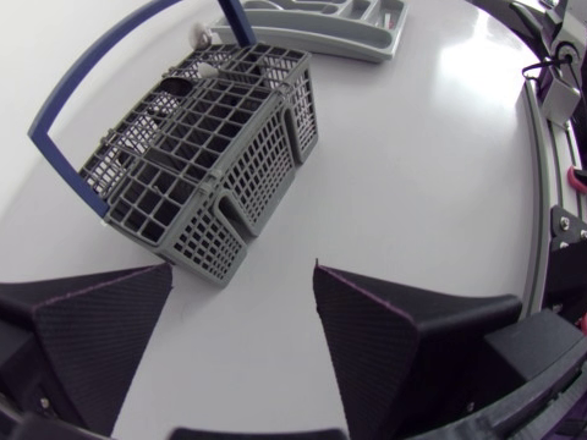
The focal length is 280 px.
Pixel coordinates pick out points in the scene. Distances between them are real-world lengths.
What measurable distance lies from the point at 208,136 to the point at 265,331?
0.177 metres

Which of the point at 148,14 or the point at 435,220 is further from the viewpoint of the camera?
the point at 435,220

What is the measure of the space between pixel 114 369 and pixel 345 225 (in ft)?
0.792

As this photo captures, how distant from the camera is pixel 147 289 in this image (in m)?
0.085

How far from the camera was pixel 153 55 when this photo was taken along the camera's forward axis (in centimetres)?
54.3

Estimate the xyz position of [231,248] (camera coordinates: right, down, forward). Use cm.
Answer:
(-5.4, 2.6, 24.2)

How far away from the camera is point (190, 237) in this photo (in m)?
0.183

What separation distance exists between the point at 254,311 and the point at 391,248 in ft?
0.469

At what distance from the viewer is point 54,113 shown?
0.351 feet

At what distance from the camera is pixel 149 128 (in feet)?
0.693

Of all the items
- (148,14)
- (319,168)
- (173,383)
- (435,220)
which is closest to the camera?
(148,14)

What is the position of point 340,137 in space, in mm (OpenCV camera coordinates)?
(59, -99, 326)

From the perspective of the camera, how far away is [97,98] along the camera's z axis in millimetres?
505

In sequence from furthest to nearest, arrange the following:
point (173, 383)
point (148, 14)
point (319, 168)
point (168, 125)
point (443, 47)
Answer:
point (443, 47), point (319, 168), point (173, 383), point (168, 125), point (148, 14)

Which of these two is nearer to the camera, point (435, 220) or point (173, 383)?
point (173, 383)

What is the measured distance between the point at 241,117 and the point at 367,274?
17.7 centimetres

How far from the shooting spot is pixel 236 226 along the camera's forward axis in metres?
0.256

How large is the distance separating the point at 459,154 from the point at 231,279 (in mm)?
300

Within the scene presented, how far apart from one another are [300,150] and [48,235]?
43.4 cm

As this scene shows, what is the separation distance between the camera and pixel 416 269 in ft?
0.803

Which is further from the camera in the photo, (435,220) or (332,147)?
(332,147)

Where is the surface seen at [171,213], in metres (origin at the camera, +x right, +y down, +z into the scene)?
(-0.083, -0.004, 0.177)

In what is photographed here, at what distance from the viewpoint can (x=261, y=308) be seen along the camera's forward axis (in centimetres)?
25.0
